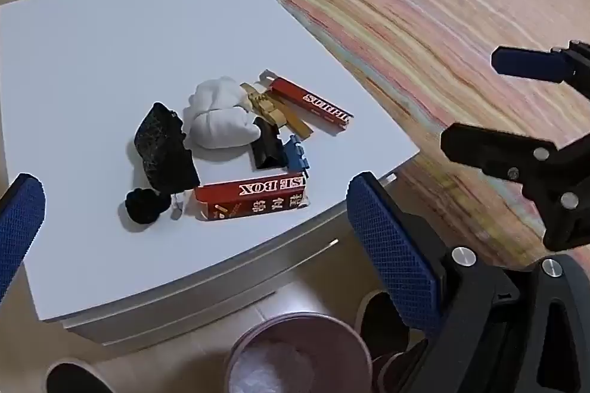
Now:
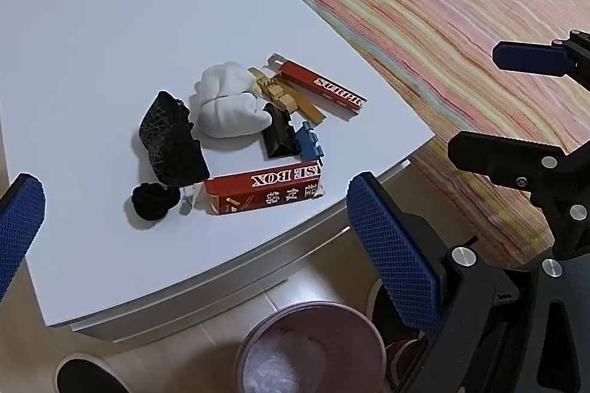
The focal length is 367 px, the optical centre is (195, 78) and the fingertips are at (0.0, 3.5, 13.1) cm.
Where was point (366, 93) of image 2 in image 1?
[353, 110]
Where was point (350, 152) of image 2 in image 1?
[336, 165]
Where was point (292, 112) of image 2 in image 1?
[281, 126]
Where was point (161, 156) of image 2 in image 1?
[154, 164]
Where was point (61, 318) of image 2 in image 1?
[53, 315]
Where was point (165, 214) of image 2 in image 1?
[157, 218]
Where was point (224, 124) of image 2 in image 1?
[216, 136]
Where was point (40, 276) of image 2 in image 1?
[37, 275]
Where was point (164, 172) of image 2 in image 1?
[157, 179]
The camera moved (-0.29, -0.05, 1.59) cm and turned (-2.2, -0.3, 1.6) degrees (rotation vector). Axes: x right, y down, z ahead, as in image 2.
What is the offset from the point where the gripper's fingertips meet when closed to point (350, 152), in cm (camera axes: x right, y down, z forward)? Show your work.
In image 1: (336, 165)
Lens distortion: too large to triangulate
Depth ≈ 27.1 cm
Right of the camera ≈ 12.5 cm
Down from the camera ≈ 5.9 cm
From the fingertips = (right, down, depth) - fingertips = (12.5, 5.9, 27.1) - (0.0, 3.5, 13.1) = (12.5, 2.4, 14.0) cm
Would closing now pinch that exact spot? no
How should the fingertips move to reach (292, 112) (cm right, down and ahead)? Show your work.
In image 1: (281, 126)
Lens distortion: small
With the camera's turn undone = (281, 126) rotated by (2.2, 0.3, -1.6) degrees = (284, 109)
Parallax in x = 284 - 292 = -8 px, too small to triangulate
Depth ≈ 29.7 cm
Right of the camera ≈ 8.1 cm
Down from the camera ≈ 2.8 cm
From the fingertips = (right, down, depth) - fingertips = (8.1, 2.8, 29.7) - (0.0, 3.5, 13.1) = (8.1, -0.7, 16.6) cm
Would closing now pinch that exact spot? no
